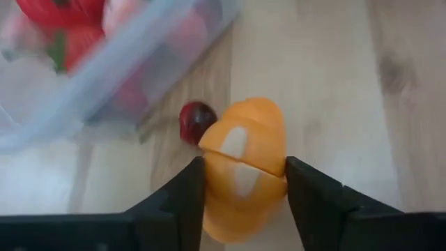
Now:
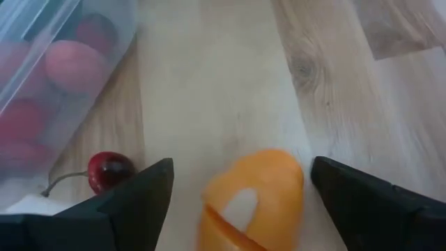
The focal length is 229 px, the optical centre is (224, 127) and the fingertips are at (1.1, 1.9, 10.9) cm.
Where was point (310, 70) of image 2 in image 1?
[398, 73]
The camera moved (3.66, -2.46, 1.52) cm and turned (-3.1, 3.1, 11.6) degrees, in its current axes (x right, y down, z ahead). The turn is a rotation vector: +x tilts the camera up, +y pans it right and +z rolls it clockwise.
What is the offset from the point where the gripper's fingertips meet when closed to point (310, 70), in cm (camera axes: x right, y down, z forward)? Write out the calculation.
Match in image 1: (398, 73)
Lens distortion: small
With the camera's turn undone = (398, 73) rotated by (3.1, -3.1, -11.6) degrees = (367, 30)
Shift in x = 367 - 310 = 57 px
Pixels from centre = 367 - 224 = 143 px
Depth = (focal length * move right - pixels from centre * move ahead) / shift = (229 * 3.66 - 143 * 1.52) / 57 = (838.14 - 217.36) / 57 = 620.78 / 57 = 10.9 cm
Right of the camera = (x - centre x) * depth / focal length = (310 - 224) * 10.9 / 229 = 4.1 cm
Down from the camera = (y - centre y) * depth / focal length = (70 - 127) * 10.9 / 229 = -2.7 cm
From the fingertips = (right, down, depth) - fingertips = (4.1, -2.7, 10.9) - (1.1, 1.9, 10.9) = (3.0, -4.6, 0.0) cm
Is that point where the fingertips would close? no
